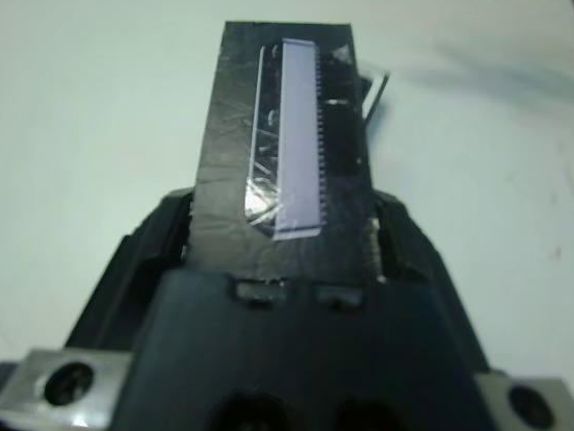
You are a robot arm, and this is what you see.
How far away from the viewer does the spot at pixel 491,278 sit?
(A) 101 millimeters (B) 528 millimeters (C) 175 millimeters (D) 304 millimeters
(C) 175 millimeters
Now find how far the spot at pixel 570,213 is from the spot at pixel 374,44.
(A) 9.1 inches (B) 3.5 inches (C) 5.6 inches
(A) 9.1 inches
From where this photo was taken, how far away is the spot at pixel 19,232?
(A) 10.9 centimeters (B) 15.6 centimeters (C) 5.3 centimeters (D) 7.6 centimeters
(B) 15.6 centimeters
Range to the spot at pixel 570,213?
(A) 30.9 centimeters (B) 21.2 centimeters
(B) 21.2 centimeters
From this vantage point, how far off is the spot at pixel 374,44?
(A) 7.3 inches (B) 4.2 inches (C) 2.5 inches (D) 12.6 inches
(D) 12.6 inches
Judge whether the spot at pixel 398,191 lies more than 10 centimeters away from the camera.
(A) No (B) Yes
(B) Yes
